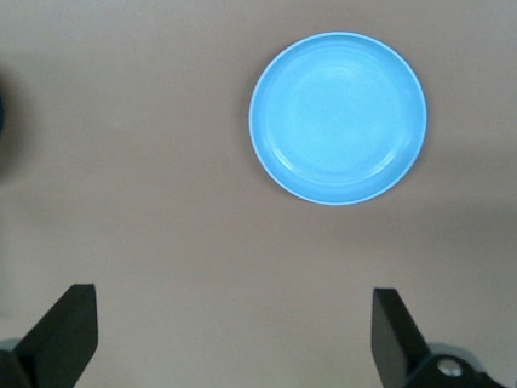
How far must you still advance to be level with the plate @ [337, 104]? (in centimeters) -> That'd be 38.1 centimeters.
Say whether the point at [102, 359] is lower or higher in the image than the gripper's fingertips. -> The point at [102, 359] is lower in the image.
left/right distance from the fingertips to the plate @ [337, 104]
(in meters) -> Roughly 0.092 meters to the right for the plate @ [337, 104].
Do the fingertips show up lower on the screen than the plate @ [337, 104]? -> Yes.
